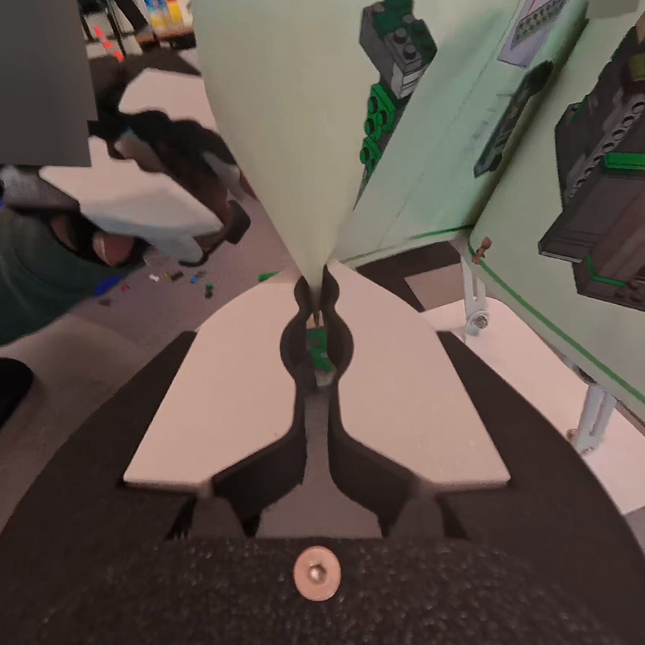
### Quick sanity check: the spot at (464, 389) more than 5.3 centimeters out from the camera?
Yes.

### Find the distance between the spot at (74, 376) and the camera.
The spot at (74, 376) sits about 0.452 meters away.

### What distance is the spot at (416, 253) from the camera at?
I'd estimate 0.528 meters.

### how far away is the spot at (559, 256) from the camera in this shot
0.177 meters, roughly.

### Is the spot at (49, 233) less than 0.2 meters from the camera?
No.

